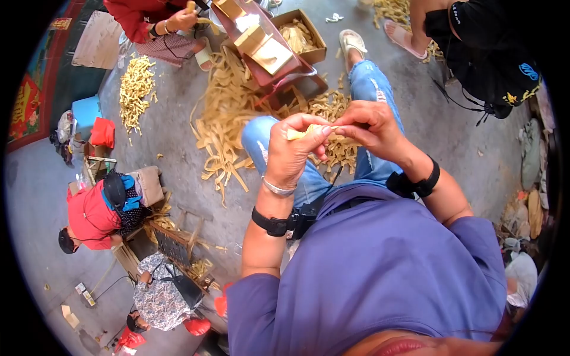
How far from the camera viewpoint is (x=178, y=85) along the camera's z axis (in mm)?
970

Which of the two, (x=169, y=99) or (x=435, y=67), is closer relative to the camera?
(x=435, y=67)

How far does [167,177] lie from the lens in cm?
121.4

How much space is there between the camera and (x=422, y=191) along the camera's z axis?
0.792ft

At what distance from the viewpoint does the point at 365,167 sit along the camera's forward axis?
441mm

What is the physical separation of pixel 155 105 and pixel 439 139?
1.872 metres

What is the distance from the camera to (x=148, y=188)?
1.023 metres

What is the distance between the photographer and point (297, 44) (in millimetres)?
560

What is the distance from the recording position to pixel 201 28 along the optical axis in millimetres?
800

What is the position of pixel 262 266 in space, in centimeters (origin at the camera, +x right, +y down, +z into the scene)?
(-3.9, 17.2, 31.1)

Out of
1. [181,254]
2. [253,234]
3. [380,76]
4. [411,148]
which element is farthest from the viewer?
[181,254]

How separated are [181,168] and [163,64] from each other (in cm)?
82.3

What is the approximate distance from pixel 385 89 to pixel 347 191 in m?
0.252

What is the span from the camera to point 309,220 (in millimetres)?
315

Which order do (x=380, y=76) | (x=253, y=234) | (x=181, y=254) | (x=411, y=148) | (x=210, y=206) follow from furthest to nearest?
(x=210, y=206)
(x=181, y=254)
(x=380, y=76)
(x=253, y=234)
(x=411, y=148)

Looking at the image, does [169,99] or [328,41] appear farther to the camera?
[169,99]

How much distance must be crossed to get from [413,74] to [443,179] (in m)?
0.774

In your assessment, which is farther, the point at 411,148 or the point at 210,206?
the point at 210,206

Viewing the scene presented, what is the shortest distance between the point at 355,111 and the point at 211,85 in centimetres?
89.2

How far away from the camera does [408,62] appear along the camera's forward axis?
0.623 metres

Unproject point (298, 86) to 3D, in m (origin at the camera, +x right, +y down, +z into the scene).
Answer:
(0.074, -0.415, 0.789)

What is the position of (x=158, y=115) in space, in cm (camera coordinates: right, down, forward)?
(-90.4, -43.3, 105.5)

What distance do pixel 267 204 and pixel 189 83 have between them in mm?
1021
